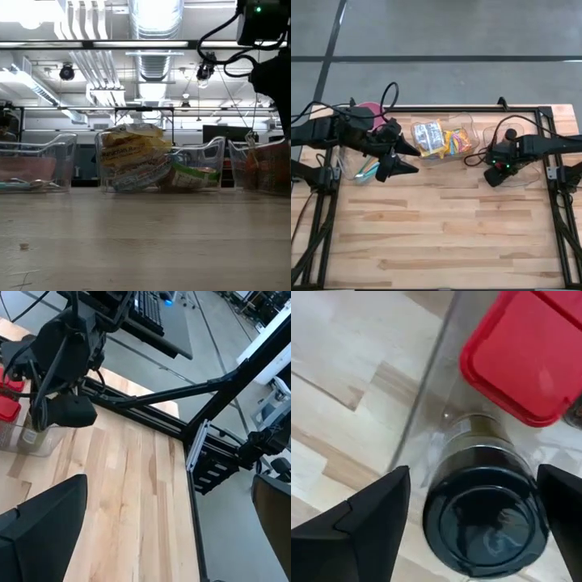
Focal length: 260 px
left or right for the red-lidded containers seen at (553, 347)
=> Right.
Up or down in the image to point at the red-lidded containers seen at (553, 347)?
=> Up.
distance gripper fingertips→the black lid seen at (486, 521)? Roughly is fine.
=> Around 0.03 m.
